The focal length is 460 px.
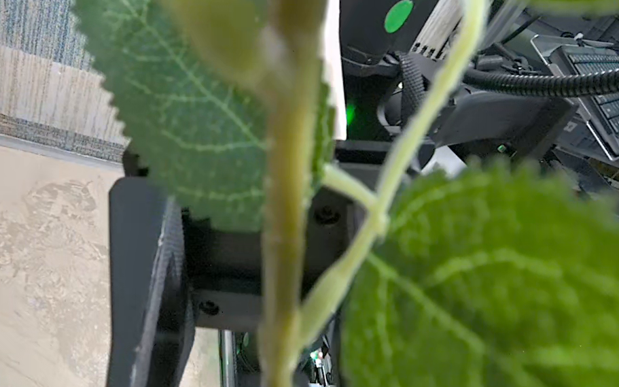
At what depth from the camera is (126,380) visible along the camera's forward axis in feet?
0.349

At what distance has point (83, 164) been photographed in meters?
0.625

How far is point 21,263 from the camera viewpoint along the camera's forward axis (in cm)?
49.7

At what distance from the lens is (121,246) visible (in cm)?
12.3

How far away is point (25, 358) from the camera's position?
0.443m

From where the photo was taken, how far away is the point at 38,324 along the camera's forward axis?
0.468 meters

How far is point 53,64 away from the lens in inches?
22.76

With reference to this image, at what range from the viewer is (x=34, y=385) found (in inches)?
17.06

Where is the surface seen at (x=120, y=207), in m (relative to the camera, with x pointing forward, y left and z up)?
(0.128, 0.054, -0.003)

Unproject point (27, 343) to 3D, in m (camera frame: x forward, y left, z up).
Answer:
(0.451, 0.281, -0.137)

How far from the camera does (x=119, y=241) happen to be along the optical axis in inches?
4.87
